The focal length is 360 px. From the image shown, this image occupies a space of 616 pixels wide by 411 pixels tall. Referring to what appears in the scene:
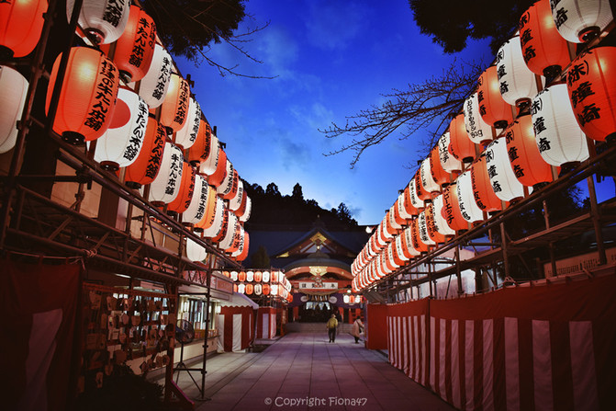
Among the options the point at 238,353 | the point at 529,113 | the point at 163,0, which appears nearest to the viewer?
the point at 529,113

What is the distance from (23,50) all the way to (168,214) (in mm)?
3622

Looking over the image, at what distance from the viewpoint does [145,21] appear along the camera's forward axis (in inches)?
213

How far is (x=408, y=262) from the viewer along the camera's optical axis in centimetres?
1341

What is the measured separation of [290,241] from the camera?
164 ft

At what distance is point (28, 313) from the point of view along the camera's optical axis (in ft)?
12.1

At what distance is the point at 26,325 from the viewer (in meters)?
3.64

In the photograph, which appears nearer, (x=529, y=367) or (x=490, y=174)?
(x=529, y=367)

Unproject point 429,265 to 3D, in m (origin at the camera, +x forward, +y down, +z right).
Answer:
(10.84, 1.79, 3.64)

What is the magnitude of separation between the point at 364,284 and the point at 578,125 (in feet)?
64.2

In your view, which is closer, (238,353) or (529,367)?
(529,367)

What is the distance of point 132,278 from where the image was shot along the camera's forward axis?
22.4 ft

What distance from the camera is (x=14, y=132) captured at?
162 inches

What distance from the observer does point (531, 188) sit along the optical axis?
6.73 metres

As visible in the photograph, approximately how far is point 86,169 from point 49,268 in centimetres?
119

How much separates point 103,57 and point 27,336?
10.4 ft

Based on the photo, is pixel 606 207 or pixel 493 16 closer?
pixel 606 207

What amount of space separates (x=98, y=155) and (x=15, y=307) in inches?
81.2

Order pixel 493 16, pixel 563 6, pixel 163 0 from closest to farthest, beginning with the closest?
pixel 563 6, pixel 163 0, pixel 493 16

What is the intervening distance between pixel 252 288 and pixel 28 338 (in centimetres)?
2134

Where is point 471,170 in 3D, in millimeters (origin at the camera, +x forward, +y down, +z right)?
(6547, -632, 2960)

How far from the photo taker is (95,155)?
15.7 ft

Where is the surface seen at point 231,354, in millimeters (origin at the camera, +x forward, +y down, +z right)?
(18031, 7421, -3802)
